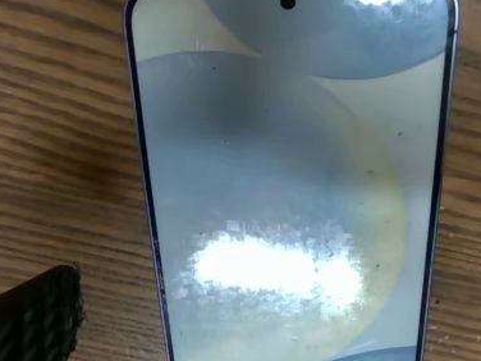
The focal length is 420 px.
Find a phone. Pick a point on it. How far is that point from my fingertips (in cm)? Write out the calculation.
Where the fingertips would meet: pixel (278, 289), depth ≈ 9.5 cm
Phone: pixel (291, 65), depth ≈ 10.5 cm
Forward = object depth - fingertip depth = 10.5 - 9.5 = 1.0 cm
Right of the fingertips ≈ 0.3 cm
Down from the fingertips ≈ -5.3 cm
Straight-line distance = √(forward² + right² + down²) = √(1.0² + 0.3² + (-5.3)²) = 5.4 cm
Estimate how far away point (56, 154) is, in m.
0.113
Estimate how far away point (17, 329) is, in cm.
7.8
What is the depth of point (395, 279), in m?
0.122
